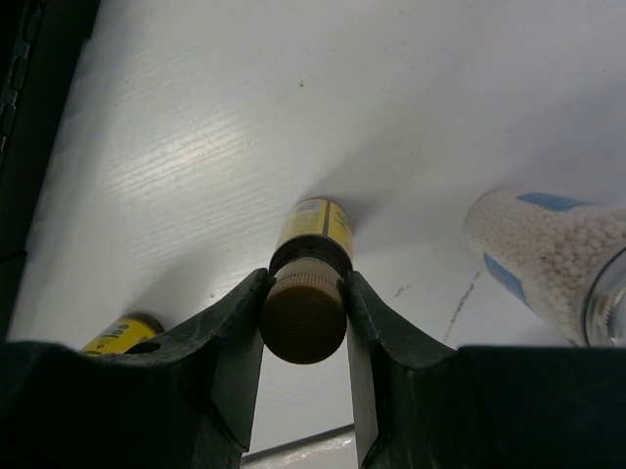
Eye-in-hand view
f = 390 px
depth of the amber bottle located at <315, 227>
179 mm
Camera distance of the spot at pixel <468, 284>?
273 mm
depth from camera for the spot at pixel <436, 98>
247 mm
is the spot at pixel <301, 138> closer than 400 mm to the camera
Yes
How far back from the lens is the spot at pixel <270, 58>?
248 mm
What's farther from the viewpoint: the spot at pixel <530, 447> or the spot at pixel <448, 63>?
The spot at pixel <448, 63>
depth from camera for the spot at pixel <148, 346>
76 mm
